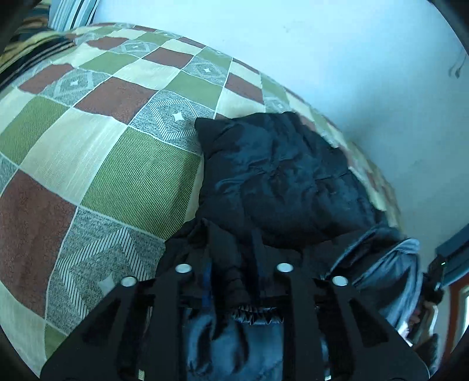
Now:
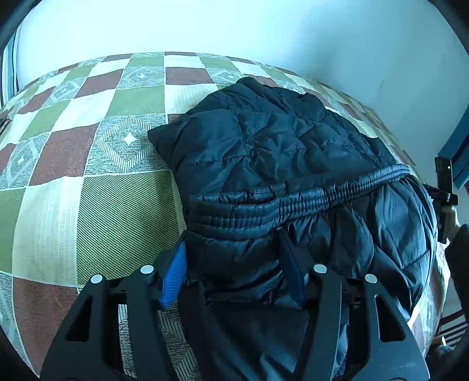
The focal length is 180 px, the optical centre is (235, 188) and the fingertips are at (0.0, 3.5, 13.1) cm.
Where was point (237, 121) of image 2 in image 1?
[271, 144]
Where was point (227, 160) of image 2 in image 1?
[251, 168]
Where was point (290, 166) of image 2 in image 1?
[299, 196]
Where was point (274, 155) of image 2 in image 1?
[290, 182]
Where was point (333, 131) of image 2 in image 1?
[345, 187]
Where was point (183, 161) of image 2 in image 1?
[219, 153]
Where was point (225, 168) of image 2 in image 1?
[248, 173]
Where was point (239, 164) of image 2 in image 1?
[260, 176]
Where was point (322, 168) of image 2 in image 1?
[326, 211]
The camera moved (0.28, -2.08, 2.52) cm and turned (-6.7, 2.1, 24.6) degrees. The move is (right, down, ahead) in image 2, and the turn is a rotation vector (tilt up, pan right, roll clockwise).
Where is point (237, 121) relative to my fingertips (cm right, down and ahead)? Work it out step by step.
Same point in image 1: (271, 144)
Lens distortion: too large to triangulate
Estimated depth ~ 19.7 cm
Right of the camera ~ 0.2 cm
Down from the camera ~ -7.7 cm
Offset = (right, down, depth) - fingertips = (0.2, -7.7, 19.7) - (0.0, 3.5, 13.1) = (0.2, -11.2, 6.6) cm
Between the fingers? no
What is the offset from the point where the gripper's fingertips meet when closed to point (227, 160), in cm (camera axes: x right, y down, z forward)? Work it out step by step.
Same point in image 1: (251, 168)
Lens distortion: small
Corrected for the turn = (251, 168) rotated by (6.7, -2.1, -24.6) degrees = (230, 143)
Shift in y = 143 - 160 = -17 px
Pixels from centre = 143 - 188 = -45 px
Depth = (focal length * move down - pixels from centre * move ahead) / shift = (180 * (-2.08) - (-45) * 2.52) / (-17) = (-374.4 - (-113.4)) / (-17) = -261 / (-17) = 15.4 cm
Right of the camera = (x - centre x) * depth / focal length = (227 - 235) * 15.4 / 180 = -0.7 cm
Down from the camera = (y - centre y) * depth / focal length = (160 - 188) * 15.4 / 180 = -2.4 cm
Offset = (right, down, depth) - fingertips = (-0.7, -2.4, 15.4) - (0.0, 3.5, 13.1) = (-0.7, -5.9, 2.3) cm
Between the fingers? no
